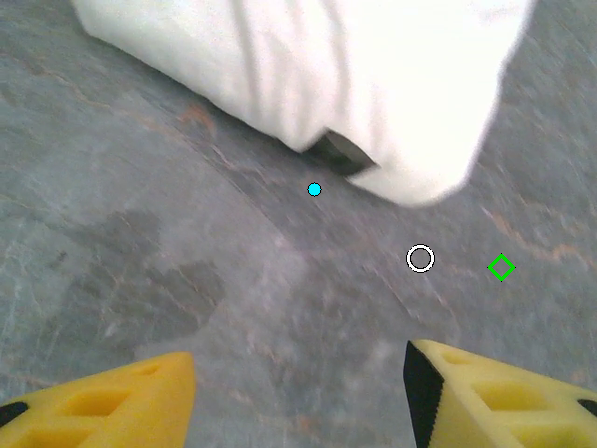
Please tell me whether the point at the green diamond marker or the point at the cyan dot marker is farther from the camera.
point at the green diamond marker
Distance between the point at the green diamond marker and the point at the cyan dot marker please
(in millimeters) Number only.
172
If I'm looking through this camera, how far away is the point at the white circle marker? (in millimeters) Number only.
249
